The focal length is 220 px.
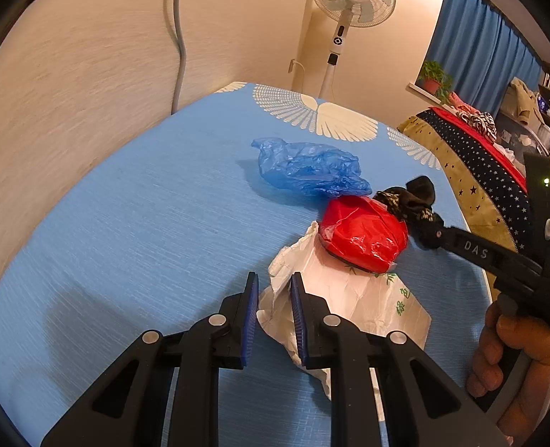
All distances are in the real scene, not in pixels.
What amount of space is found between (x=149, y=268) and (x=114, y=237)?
0.041 m

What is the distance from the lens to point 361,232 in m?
0.150

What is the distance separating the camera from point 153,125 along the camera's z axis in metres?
0.246

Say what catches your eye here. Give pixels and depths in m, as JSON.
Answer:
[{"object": "blue bag", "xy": [307, 168], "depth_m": 0.190}, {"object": "red bag", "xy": [364, 237], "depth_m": 0.147}, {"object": "blue sheet", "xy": [140, 219], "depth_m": 0.145}, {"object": "white bag", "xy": [350, 298], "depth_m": 0.127}]

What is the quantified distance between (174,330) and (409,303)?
0.158 meters

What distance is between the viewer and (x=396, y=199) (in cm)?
18.8

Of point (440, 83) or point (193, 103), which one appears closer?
point (193, 103)

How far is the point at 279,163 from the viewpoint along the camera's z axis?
0.614 ft

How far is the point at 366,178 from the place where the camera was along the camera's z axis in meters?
0.256

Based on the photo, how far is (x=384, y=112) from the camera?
1251 mm

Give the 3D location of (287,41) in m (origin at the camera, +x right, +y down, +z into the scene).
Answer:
(0.052, -0.788, 0.713)

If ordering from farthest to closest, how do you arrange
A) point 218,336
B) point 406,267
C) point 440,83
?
point 440,83
point 406,267
point 218,336

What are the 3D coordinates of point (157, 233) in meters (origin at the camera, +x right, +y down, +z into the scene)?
(-0.084, 0.007, 0.142)

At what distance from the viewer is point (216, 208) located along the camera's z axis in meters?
0.170

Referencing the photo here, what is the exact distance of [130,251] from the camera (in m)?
0.126

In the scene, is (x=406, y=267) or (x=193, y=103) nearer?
(x=406, y=267)

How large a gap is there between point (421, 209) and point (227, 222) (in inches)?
7.10

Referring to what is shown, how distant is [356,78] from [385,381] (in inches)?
60.89
